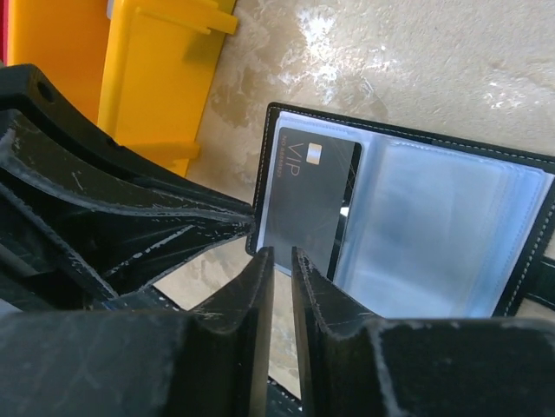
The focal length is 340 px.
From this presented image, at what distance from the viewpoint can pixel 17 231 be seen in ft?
0.365

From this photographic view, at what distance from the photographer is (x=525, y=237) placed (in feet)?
0.478

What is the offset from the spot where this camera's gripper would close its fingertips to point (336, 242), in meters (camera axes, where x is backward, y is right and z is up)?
(-0.043, 0.031, 0.002)

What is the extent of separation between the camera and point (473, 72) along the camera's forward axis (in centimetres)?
15.0

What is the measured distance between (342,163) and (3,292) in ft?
0.512

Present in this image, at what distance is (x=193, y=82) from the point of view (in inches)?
8.70

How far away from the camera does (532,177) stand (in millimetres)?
142

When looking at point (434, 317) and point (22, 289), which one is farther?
point (434, 317)

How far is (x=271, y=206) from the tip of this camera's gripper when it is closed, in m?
0.068

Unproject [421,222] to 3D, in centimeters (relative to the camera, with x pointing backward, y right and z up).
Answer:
(-16.5, 6.6, -0.4)

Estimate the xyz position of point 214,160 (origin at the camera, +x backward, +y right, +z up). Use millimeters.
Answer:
(-249, -51, 39)

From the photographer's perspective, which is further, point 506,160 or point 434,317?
point 434,317

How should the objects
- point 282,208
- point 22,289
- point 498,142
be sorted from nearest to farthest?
point 22,289
point 498,142
point 282,208

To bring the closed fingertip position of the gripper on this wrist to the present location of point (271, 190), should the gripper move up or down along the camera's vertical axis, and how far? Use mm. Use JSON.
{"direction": "up", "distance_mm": 32}

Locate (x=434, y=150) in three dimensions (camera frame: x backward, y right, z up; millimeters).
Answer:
(-159, 71, 30)

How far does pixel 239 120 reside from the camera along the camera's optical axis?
229 mm

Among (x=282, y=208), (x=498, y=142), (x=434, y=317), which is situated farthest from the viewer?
(x=282, y=208)

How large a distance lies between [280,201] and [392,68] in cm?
9.5

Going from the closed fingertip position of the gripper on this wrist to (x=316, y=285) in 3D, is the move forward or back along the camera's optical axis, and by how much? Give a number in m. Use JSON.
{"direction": "back", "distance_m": 0.050}

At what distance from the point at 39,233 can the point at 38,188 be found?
0.071 feet

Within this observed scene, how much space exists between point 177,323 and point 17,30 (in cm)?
27.1

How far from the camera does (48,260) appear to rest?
0.413 feet

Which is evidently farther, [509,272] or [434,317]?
[434,317]

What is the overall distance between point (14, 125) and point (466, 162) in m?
0.172

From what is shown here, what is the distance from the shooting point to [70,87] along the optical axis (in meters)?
0.259

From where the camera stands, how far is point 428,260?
16.7 centimetres

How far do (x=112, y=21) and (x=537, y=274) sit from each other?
0.227 m
